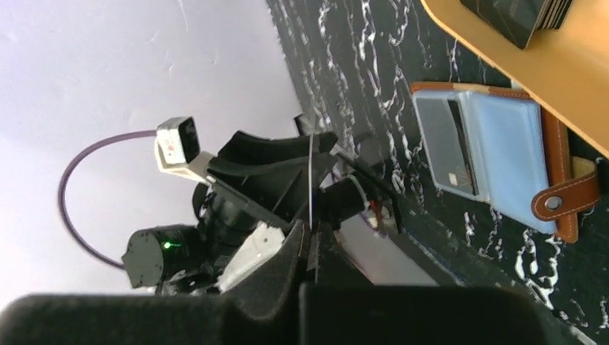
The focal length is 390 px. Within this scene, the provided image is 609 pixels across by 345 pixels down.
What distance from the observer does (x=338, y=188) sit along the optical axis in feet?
1.98

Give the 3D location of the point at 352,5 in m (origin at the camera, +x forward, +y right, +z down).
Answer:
(0.408, 0.051, -0.176)

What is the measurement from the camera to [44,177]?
29.44 inches

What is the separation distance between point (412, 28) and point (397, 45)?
33 millimetres

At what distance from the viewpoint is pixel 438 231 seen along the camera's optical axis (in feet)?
1.45

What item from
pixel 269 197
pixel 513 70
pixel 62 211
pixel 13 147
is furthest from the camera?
pixel 62 211

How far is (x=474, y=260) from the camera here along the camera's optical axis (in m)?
0.39

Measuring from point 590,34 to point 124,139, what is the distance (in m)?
0.77

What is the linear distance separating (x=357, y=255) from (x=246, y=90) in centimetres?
45.6

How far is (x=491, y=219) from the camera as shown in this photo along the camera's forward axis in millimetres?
327

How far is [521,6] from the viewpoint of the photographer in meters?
0.18

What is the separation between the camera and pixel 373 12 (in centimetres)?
37.2

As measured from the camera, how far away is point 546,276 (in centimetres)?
28.8

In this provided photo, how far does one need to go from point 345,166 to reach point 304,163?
0.31m

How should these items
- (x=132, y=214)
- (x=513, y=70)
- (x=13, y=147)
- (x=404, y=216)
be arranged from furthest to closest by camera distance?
(x=132, y=214), (x=13, y=147), (x=404, y=216), (x=513, y=70)

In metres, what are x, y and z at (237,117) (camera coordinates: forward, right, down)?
(0.832, -0.139, -0.115)

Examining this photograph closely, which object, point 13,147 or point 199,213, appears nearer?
point 199,213

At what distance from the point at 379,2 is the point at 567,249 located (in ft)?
0.85

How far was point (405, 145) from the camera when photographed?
1.403 ft

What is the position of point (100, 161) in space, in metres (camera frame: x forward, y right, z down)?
(0.771, -0.391, -0.021)

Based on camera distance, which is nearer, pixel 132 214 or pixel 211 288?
pixel 211 288

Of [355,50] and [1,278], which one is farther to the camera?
[1,278]

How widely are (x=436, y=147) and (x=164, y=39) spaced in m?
0.58
